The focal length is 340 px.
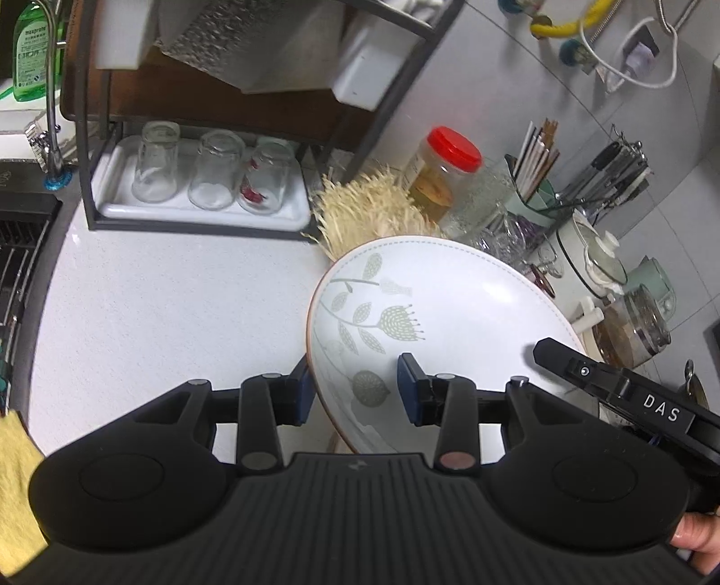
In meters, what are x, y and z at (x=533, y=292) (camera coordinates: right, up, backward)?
(0.122, -0.007, -0.216)

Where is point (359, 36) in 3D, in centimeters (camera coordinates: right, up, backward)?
(0.0, 21.3, -23.6)

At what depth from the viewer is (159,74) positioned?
0.262 m

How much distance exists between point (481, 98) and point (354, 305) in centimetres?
45.6

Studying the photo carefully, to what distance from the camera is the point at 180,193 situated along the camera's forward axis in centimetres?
37.4

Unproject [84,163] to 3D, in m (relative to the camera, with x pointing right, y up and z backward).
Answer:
(-0.258, 0.112, -0.222)

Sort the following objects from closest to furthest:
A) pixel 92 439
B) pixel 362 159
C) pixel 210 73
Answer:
pixel 92 439
pixel 210 73
pixel 362 159

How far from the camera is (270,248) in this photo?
0.402m

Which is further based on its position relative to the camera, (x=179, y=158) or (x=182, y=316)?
(x=179, y=158)

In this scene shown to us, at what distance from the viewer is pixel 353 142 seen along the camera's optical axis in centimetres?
41.3

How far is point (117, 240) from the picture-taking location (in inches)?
11.95

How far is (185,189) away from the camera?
0.376 meters

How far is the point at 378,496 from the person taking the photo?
0.167ft

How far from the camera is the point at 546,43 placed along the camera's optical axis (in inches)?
14.74

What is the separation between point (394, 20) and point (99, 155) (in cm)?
32.2

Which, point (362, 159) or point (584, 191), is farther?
point (584, 191)

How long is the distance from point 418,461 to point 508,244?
45.7 cm

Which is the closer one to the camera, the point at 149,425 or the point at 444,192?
the point at 149,425

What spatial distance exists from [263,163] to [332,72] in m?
0.143

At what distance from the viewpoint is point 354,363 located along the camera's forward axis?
169mm

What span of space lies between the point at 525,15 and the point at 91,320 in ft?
2.181

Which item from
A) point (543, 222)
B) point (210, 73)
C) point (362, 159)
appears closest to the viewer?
point (210, 73)

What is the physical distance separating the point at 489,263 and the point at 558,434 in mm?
176
